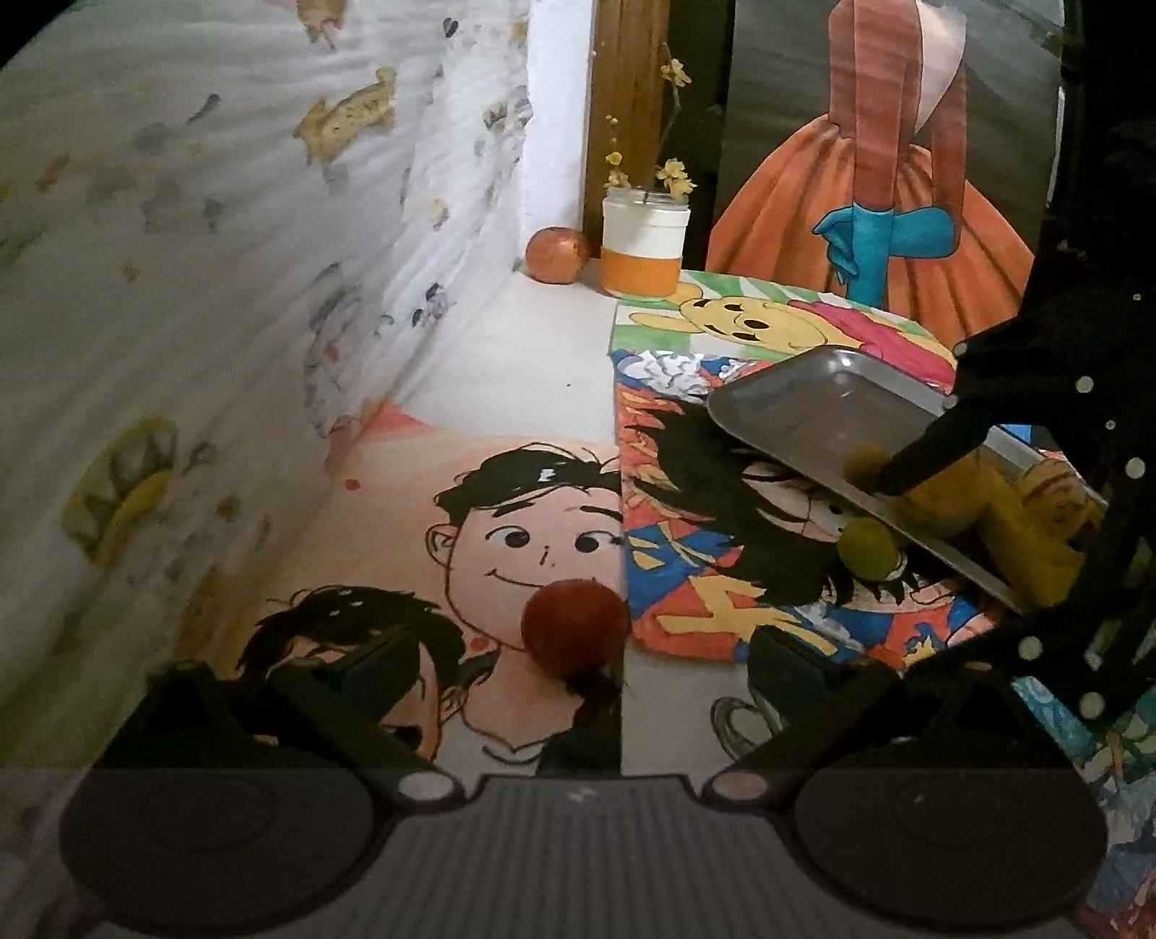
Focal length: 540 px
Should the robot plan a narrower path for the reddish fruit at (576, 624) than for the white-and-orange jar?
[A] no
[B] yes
B

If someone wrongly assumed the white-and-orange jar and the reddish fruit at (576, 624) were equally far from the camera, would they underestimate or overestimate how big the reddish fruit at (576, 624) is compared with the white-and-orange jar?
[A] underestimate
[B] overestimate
B

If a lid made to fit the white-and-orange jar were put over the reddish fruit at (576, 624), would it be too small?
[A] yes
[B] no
B

